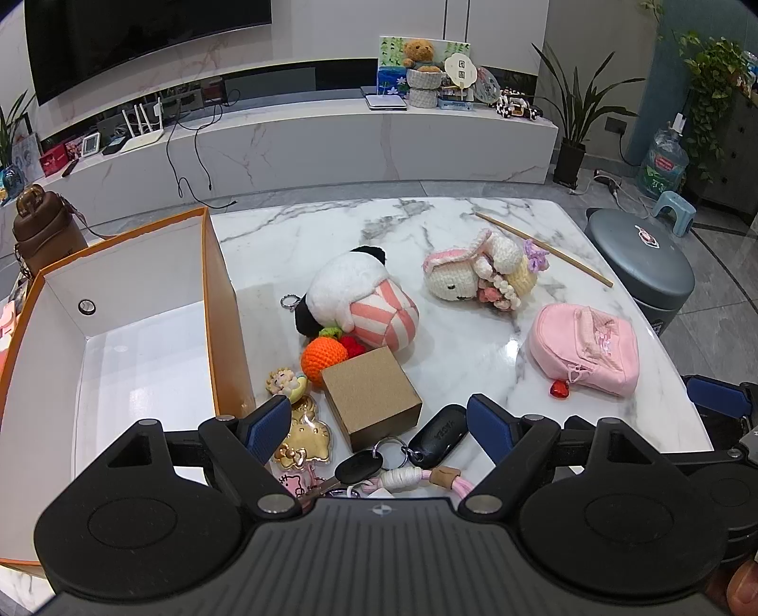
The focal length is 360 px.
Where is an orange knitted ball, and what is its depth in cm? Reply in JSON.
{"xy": [322, 354], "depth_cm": 28.4}
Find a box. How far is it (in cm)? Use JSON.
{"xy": [374, 403], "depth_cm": 24.8}
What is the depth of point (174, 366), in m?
0.309
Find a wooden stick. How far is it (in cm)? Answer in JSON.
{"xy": [593, 275], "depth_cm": 41.9}
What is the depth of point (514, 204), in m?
0.533
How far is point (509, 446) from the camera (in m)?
0.099
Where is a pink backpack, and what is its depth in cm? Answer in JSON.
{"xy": [582, 345], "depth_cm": 29.2}
